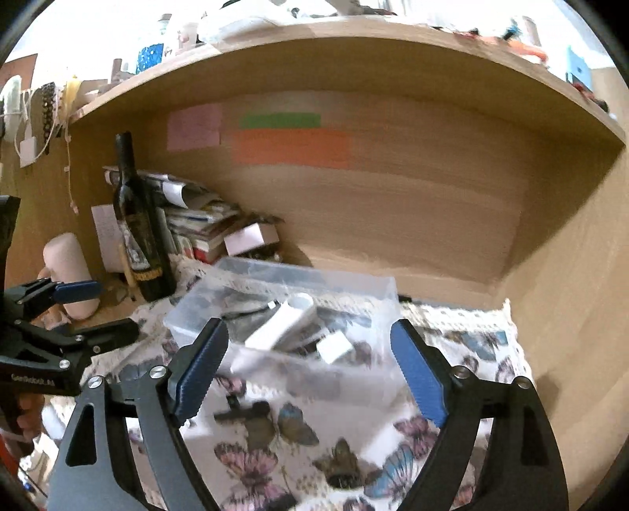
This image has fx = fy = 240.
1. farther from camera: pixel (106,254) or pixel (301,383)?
pixel (106,254)
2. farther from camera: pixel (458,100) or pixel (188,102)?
pixel (188,102)
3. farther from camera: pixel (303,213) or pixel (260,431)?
pixel (303,213)
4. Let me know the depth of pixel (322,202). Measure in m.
0.397 meters
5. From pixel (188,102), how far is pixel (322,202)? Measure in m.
0.332 meters
